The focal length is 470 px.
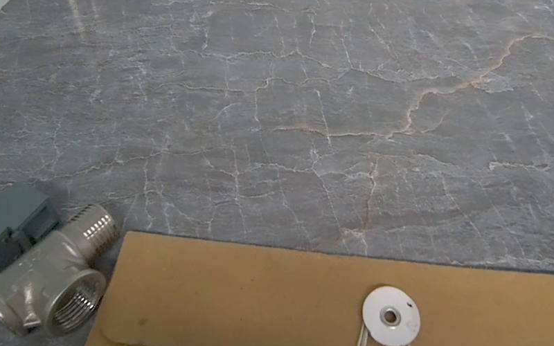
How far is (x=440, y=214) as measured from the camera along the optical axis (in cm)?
23.4

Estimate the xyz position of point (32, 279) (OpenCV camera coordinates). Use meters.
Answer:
(-0.092, 0.037, 0.187)

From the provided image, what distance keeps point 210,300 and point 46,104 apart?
157 mm

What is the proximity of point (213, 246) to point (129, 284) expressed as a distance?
0.038 metres

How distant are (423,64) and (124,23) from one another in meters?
0.210

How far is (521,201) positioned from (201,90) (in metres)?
0.191

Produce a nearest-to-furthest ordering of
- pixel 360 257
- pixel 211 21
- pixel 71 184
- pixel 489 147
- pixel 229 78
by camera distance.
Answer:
pixel 360 257, pixel 71 184, pixel 489 147, pixel 229 78, pixel 211 21

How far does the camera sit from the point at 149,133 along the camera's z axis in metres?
0.263

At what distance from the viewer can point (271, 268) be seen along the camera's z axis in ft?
0.694

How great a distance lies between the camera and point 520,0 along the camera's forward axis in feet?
1.166

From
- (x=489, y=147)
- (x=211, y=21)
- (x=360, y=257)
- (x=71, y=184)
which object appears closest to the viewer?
(x=360, y=257)

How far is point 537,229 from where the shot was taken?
23.0cm

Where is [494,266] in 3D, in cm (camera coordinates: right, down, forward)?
(10.3, 4.0, 21.8)

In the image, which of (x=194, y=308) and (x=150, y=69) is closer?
(x=194, y=308)

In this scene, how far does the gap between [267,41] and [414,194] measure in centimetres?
14.6

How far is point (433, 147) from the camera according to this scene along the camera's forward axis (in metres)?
0.262

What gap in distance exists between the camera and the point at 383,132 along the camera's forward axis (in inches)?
10.54

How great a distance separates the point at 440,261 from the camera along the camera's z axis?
0.219m

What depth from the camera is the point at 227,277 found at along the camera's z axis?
207 millimetres

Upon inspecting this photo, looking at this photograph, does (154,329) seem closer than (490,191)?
Yes

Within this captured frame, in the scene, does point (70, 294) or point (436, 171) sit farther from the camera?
point (436, 171)

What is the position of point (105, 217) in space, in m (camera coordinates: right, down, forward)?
(-0.075, 0.018, 0.214)

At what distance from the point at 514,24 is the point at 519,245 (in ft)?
0.619
